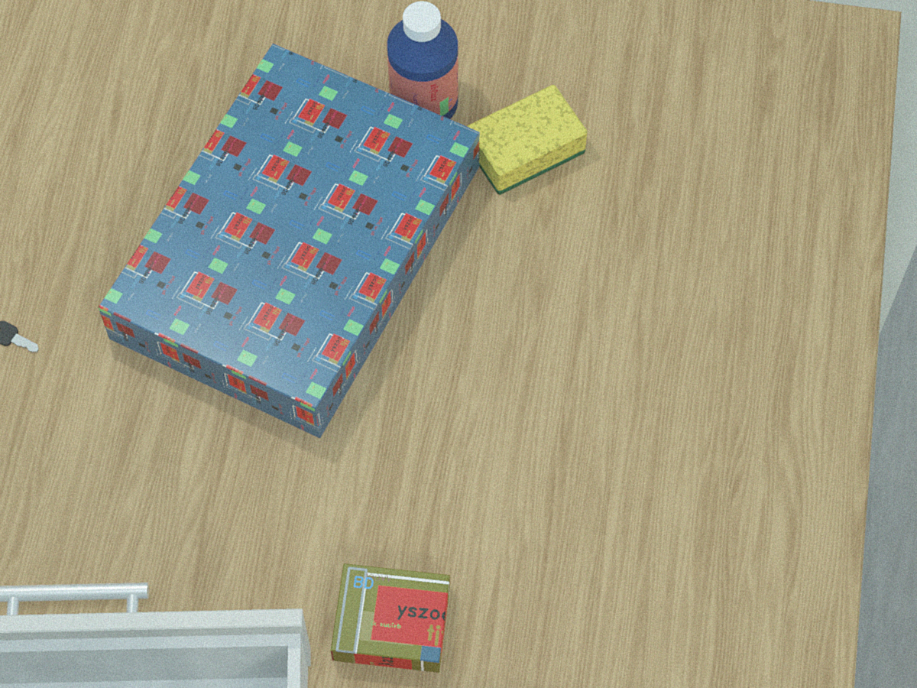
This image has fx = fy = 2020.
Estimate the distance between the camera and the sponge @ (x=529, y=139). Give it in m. 1.67m
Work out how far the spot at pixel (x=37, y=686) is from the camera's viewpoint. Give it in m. 1.39m
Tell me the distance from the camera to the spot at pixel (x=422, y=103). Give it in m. 1.68m
